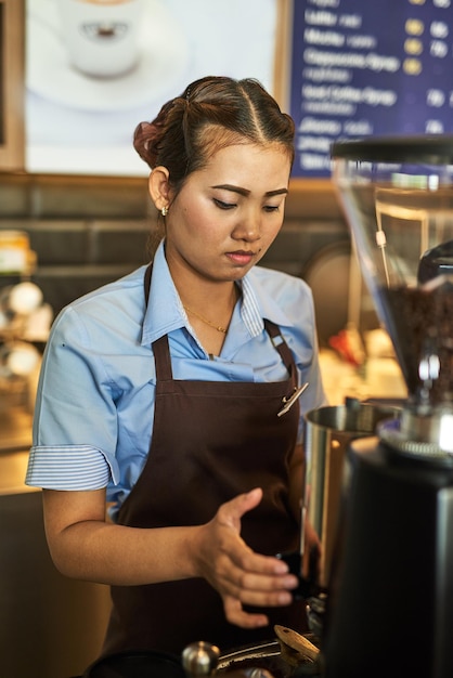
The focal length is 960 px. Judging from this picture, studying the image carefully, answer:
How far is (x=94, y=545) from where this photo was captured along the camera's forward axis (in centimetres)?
106

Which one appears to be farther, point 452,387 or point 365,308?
point 365,308

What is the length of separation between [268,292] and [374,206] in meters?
0.64

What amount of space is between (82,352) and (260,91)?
1.33 ft

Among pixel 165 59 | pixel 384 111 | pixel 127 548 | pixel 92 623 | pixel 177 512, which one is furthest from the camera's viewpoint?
pixel 384 111

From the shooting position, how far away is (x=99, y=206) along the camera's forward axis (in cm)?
254

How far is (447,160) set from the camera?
73 centimetres

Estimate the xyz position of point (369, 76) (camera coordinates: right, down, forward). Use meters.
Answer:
(0.41, -0.75, 2.72)

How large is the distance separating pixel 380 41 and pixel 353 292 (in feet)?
2.42

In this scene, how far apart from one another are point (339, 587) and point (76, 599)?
1082mm

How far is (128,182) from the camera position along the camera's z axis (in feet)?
8.38

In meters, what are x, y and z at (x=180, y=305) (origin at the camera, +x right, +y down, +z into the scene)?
(-0.06, -0.04, 1.26)

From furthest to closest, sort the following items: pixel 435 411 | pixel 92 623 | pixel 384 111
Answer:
1. pixel 384 111
2. pixel 92 623
3. pixel 435 411

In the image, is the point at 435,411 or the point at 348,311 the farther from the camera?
the point at 348,311

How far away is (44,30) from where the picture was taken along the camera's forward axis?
2.18 meters

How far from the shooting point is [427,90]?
280 centimetres

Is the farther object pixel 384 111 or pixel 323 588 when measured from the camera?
pixel 384 111

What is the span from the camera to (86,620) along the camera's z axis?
5.82 feet

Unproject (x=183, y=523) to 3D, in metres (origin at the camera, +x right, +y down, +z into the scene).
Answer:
(-0.06, 0.24, 1.26)

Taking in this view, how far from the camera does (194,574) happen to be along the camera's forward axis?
95 centimetres

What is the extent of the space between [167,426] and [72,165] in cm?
125

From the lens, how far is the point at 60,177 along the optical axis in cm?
245

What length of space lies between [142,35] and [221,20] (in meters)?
0.23
